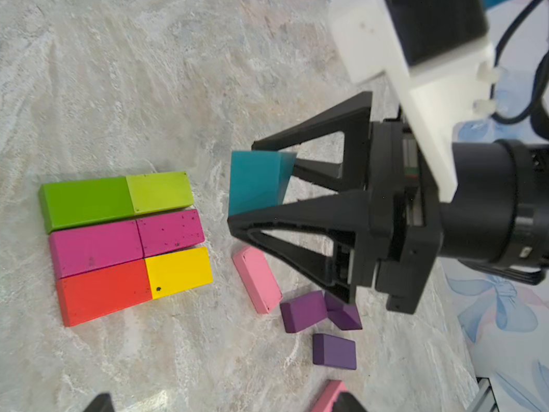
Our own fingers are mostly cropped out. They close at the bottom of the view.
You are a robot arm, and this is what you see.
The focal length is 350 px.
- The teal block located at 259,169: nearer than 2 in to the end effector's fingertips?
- Nope.
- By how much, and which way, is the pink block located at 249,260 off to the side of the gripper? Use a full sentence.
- Taken left-right from the claw, the pink block located at 249,260 is located 0.9 in to the right.
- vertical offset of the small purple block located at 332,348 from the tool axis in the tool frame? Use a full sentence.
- The gripper's vertical error to the small purple block located at 332,348, expressed in its own frame, is 8.2 in down.
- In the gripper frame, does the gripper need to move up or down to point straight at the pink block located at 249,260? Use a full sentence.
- For pointing at the pink block located at 249,260, the required vertical shift in the gripper's own frame is down.
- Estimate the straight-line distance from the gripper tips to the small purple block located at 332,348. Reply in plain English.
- Distance from the fingertips to the small purple block located at 332,348: 12.5 in.
